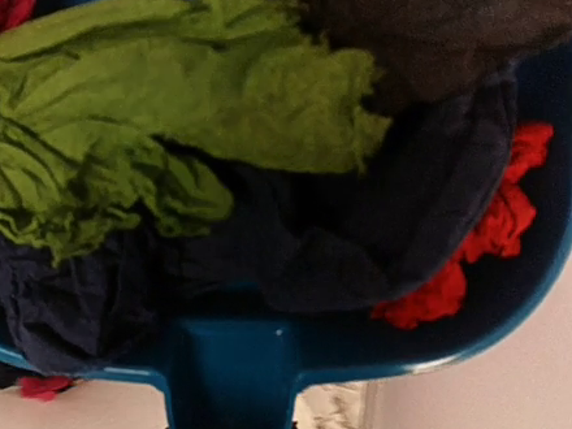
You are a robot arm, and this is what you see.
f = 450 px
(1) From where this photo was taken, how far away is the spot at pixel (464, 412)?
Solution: 18.6 inches
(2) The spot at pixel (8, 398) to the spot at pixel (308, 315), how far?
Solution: 14.7 inches
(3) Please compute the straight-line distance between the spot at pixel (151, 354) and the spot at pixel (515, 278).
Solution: 2.5 inches
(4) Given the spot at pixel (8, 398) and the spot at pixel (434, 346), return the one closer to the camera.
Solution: the spot at pixel (434, 346)
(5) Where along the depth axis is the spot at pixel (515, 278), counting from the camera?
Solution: 2.8 inches
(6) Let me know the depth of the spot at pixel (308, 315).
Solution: 3.0 inches
